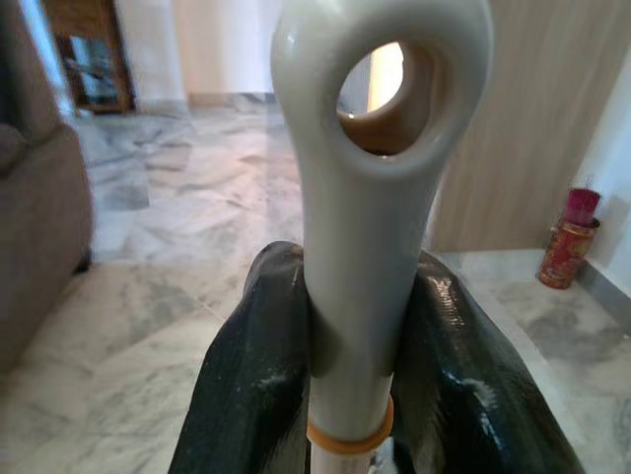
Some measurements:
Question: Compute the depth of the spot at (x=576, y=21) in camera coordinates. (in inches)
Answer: 39.6 in

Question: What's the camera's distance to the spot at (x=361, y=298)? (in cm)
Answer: 6.8 cm

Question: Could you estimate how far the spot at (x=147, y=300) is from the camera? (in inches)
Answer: 43.7 in

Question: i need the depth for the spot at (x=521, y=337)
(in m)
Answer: 1.032 m

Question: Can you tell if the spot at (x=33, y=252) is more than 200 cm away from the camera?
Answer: no

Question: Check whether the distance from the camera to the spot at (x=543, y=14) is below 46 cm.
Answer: no

